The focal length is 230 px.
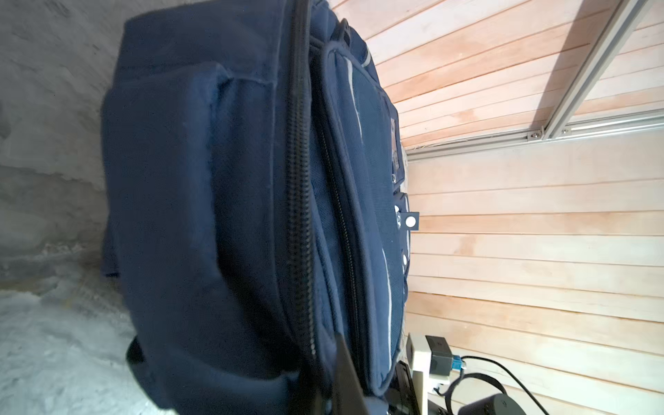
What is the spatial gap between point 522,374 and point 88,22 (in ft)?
3.182

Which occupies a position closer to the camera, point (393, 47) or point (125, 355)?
point (125, 355)

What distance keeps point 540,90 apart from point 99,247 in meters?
0.794

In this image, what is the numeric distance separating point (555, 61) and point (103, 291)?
742mm

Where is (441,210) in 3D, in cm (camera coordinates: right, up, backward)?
(39.3, 0.7, -79.0)

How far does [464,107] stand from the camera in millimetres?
606

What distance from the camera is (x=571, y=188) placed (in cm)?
63.4

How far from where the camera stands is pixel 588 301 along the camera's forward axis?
0.590 meters

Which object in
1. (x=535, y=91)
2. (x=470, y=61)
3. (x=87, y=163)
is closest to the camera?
(x=87, y=163)

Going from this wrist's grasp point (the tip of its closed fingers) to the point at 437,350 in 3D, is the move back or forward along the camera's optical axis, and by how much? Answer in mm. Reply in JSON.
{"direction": "forward", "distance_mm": 179}

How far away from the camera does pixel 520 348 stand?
0.640 meters

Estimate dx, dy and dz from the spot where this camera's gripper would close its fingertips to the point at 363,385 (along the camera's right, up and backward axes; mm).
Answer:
(18, -22, -11)

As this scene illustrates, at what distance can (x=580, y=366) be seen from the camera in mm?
579

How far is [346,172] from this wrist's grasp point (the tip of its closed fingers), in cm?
6.9

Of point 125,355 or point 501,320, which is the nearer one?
point 125,355

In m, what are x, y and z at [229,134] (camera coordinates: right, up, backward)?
(-0.030, 0.023, -0.072)

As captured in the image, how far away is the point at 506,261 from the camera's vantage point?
68.3cm

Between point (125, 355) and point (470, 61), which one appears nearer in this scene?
point (125, 355)

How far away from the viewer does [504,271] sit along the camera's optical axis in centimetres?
68.2

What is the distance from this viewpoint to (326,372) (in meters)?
0.070

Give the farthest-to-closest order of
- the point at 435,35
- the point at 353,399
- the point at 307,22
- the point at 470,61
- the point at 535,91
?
the point at 535,91 > the point at 470,61 > the point at 435,35 > the point at 307,22 > the point at 353,399

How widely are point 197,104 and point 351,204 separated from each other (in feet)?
0.218

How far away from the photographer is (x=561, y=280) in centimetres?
62.0

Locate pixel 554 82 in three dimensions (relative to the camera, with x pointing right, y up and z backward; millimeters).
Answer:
(504, 270, -511)

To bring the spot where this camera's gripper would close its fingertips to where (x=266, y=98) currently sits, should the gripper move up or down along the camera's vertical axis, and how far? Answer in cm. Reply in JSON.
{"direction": "up", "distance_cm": 8.5}

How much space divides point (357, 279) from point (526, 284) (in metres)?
0.794

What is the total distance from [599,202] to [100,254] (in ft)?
3.159
